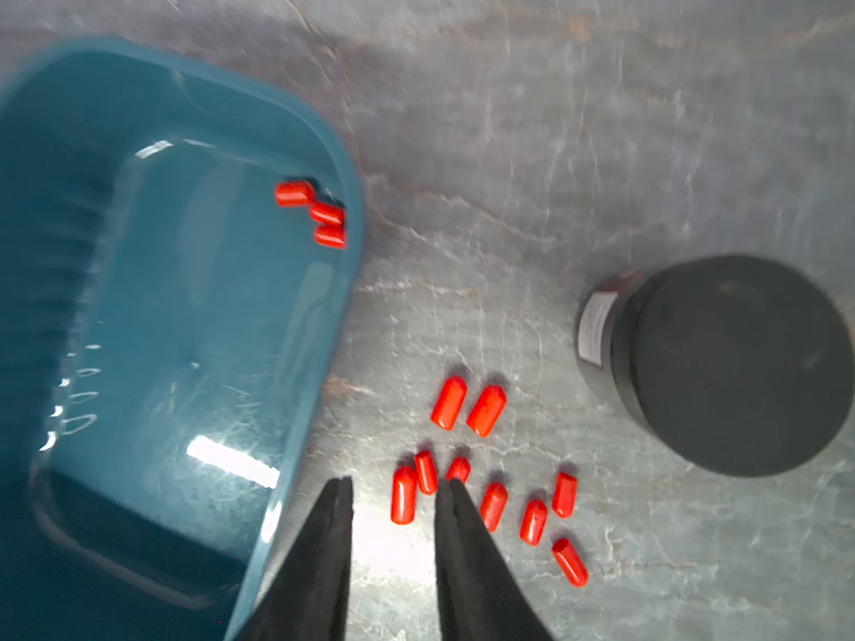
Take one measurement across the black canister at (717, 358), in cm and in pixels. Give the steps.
Physical size ≈ 6.8 cm
Edges: (658, 438), (787, 265)
Size in pixels = √((787 - 658)² + (438 - 265)²) = 216 px
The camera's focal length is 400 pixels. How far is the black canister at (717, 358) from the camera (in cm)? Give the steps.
Depth = focal length × physical size / size in pixels = 400 × 6.8 / 216 = 12.6 cm
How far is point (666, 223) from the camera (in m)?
0.189
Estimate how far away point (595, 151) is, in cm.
19.4
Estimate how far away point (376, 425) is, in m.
0.201
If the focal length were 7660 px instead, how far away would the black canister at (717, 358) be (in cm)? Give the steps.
Depth = focal length × physical size / size in pixels = 7660 × 6.8 / 216 = 241.1 cm
